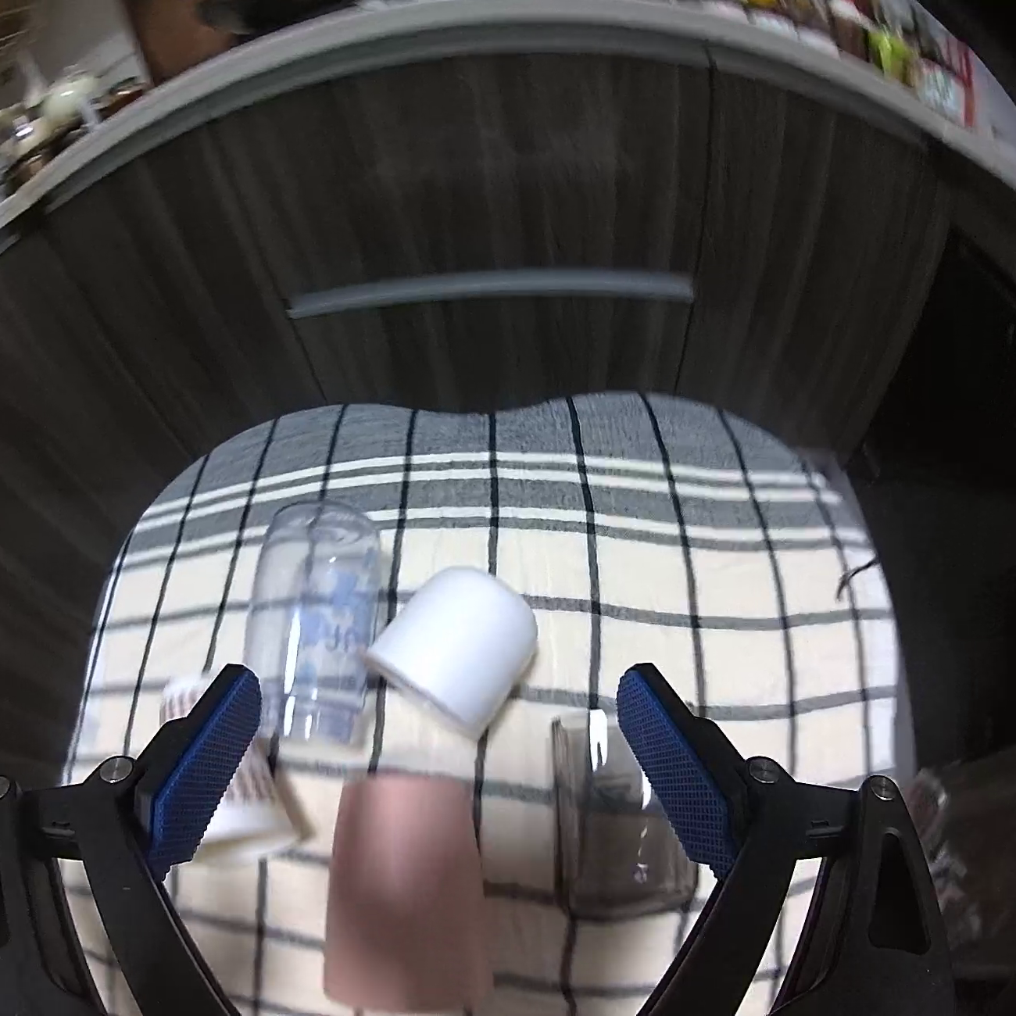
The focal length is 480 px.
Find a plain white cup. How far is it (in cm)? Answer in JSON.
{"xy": [454, 642], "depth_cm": 20.2}
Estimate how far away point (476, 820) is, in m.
0.215
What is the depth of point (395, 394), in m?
0.790
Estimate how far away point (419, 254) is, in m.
0.565
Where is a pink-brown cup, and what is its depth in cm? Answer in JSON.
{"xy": [407, 892], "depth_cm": 15.0}
